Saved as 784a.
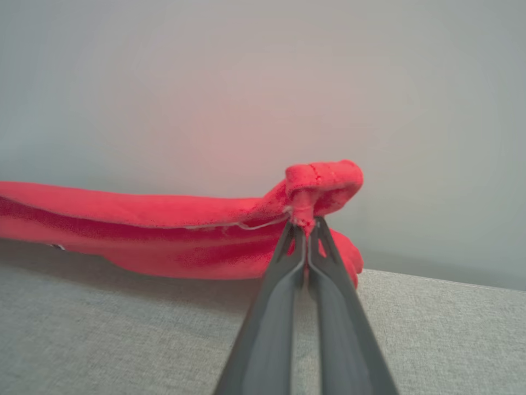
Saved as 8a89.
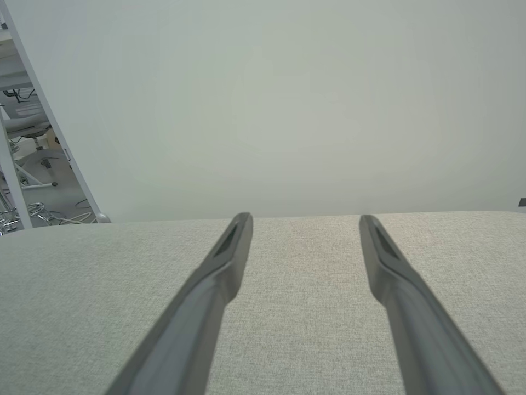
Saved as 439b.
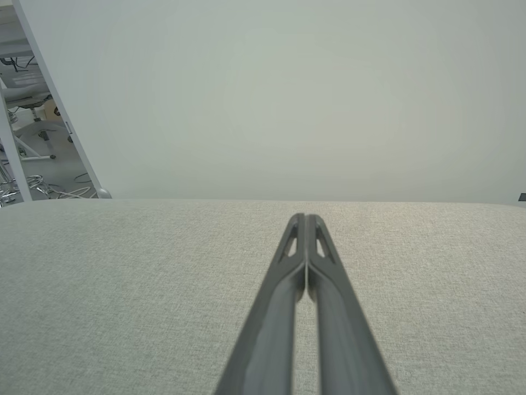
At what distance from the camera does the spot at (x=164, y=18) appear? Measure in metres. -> The camera sees the spot at (x=164, y=18) at a depth of 0.570 m.
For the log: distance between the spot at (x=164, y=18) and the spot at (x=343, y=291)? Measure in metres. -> The vector from the spot at (x=164, y=18) to the spot at (x=343, y=291) has a length of 0.675 m.
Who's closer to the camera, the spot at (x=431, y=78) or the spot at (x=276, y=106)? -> In the depth comparison of the spot at (x=431, y=78) and the spot at (x=276, y=106), the closer one is the spot at (x=431, y=78).
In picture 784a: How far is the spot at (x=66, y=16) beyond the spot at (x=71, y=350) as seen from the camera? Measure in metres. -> The depth of the spot at (x=66, y=16) exceeds that of the spot at (x=71, y=350) by 0.142 m.
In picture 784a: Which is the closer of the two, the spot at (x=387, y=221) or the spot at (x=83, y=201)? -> Comparing how far the spot at (x=387, y=221) and the spot at (x=83, y=201) are from the camera, the nearer is the spot at (x=83, y=201).
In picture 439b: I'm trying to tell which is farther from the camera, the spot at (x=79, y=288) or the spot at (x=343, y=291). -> Of the spot at (x=79, y=288) and the spot at (x=343, y=291), the one farther from the camera is the spot at (x=79, y=288).
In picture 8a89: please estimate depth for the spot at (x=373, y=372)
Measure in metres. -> The distance from the camera to the spot at (x=373, y=372) is 0.201 m.
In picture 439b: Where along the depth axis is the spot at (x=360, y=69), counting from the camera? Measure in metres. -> The photo places the spot at (x=360, y=69) at a depth of 0.497 m.
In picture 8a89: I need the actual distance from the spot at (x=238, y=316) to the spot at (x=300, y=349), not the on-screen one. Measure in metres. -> From the spot at (x=238, y=316) to the spot at (x=300, y=349) it is 0.072 m.
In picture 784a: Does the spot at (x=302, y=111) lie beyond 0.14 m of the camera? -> Yes
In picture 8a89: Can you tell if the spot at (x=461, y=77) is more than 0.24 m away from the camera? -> Yes
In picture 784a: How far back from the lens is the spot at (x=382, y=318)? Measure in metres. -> From where the picture was taken, the spot at (x=382, y=318) is about 0.198 m away.
